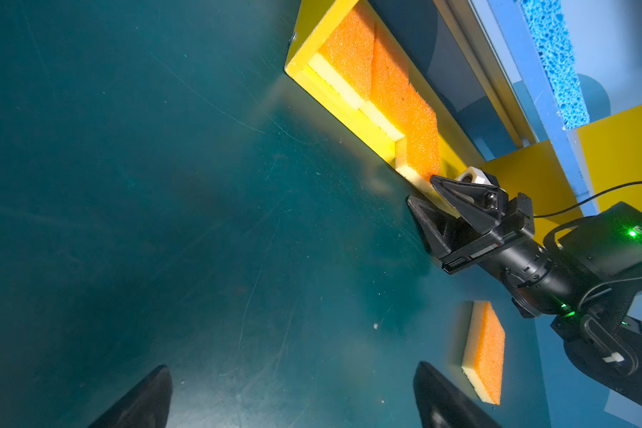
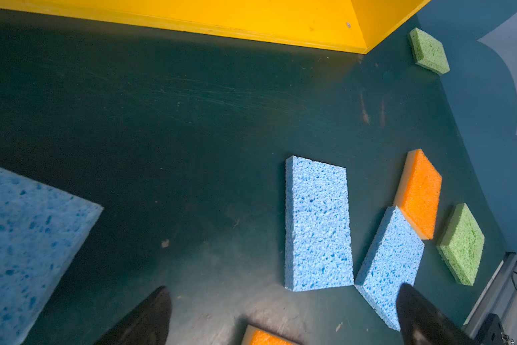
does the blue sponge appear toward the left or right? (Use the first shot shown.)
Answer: Right
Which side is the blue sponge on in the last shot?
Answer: Left
